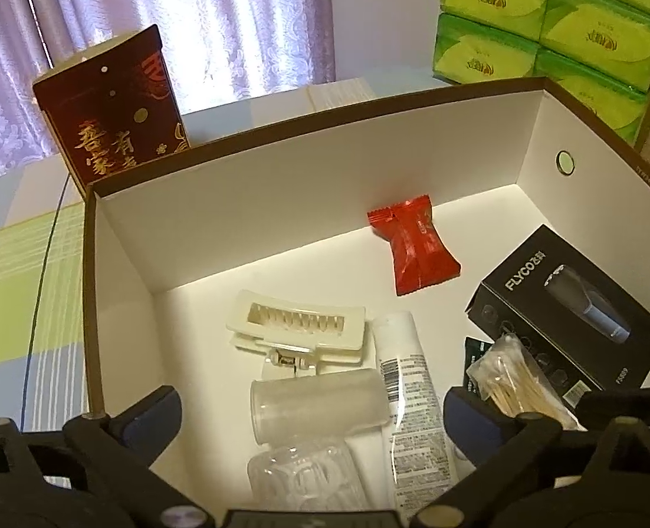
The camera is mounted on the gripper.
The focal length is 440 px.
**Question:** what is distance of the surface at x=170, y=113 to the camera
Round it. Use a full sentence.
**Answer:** The range from the camera to the surface at x=170, y=113 is 33 centimetres.

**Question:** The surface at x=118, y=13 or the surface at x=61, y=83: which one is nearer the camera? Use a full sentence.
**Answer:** Of the surface at x=118, y=13 and the surface at x=61, y=83, the shallower in depth is the surface at x=61, y=83.

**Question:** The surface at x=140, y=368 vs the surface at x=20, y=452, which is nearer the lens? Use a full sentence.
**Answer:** Looking at the surface at x=140, y=368 and the surface at x=20, y=452, the camera sits closer to the surface at x=20, y=452.

